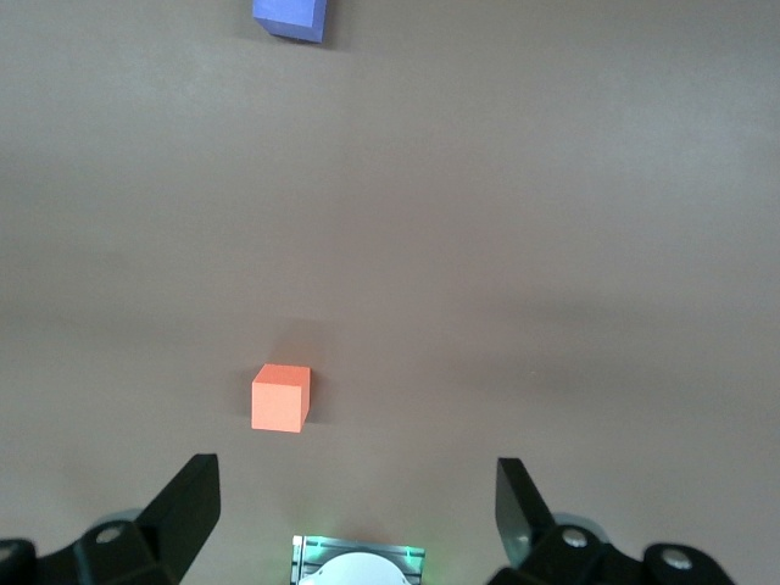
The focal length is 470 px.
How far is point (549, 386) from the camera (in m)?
0.631
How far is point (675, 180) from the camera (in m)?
0.561
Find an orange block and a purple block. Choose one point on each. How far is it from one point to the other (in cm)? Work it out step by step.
Orange block: at (282, 397), depth ≈ 57.3 cm
Purple block: at (290, 18), depth ≈ 46.6 cm
Offset in the image plane ≈ 40.2 cm
Depth offset = 57.3 - 46.6 = 10.7 cm
Total distance = sqrt(offset in the image plane^2 + depth offset^2) = sqrt(40.2^2 + 10.7^2) = 41.6 cm
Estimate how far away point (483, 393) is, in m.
0.634
